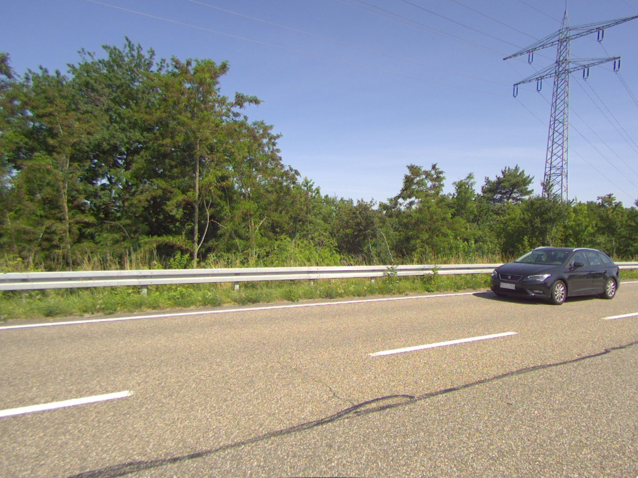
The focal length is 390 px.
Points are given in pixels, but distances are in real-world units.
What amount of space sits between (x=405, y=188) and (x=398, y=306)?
59.0 ft

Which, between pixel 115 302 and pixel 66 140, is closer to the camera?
pixel 115 302

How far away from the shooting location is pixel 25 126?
1938cm

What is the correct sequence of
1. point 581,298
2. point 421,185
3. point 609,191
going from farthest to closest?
point 609,191
point 421,185
point 581,298

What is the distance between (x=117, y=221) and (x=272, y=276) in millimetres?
12389

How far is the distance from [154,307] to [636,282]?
16.8 m

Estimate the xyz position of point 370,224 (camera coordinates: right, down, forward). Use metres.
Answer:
(2.73, -0.73, 20.69)

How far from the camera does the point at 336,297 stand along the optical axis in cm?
946

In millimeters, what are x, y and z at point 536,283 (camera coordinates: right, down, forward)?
(5971, 1175, 10634)

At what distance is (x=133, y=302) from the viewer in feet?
25.8

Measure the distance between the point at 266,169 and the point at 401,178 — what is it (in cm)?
823

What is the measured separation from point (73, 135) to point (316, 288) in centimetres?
1300

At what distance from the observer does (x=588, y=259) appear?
1076cm

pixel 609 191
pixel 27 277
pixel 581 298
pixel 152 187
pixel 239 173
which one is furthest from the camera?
pixel 609 191

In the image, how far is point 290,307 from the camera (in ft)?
27.1

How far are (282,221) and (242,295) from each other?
639 inches

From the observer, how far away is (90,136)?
16951 mm

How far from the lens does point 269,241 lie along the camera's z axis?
74.0 feet

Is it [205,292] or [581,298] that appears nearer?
[205,292]

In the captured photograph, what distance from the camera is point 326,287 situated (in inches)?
393

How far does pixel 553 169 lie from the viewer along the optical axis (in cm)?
5647

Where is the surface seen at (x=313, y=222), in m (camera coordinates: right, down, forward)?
(-0.38, -1.10, 27.78)

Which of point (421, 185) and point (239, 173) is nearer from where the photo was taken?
point (239, 173)
